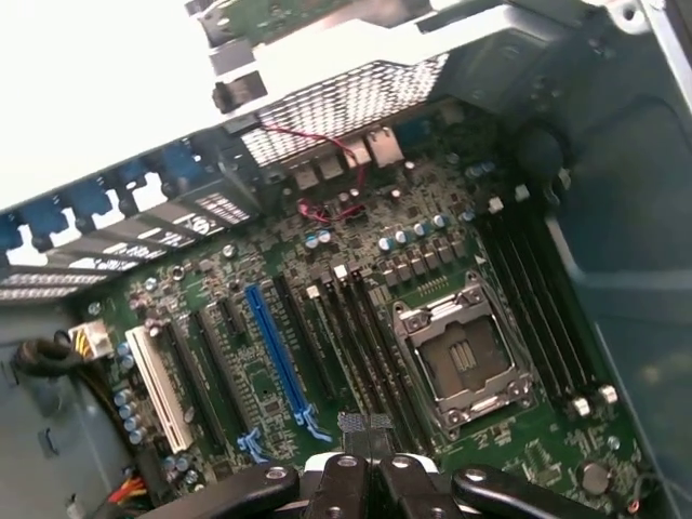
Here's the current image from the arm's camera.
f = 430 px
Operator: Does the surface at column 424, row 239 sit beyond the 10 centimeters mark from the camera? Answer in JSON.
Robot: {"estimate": true}
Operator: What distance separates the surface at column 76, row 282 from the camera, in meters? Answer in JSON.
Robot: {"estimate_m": 0.263}
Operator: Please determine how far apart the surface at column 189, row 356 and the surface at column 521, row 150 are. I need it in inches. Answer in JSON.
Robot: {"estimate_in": 10.6}
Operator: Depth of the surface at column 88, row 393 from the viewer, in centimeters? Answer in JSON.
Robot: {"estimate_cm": 27.8}
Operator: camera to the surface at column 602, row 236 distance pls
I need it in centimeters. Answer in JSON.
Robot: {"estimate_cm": 25.3}
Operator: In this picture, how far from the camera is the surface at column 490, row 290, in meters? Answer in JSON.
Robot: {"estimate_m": 0.299}
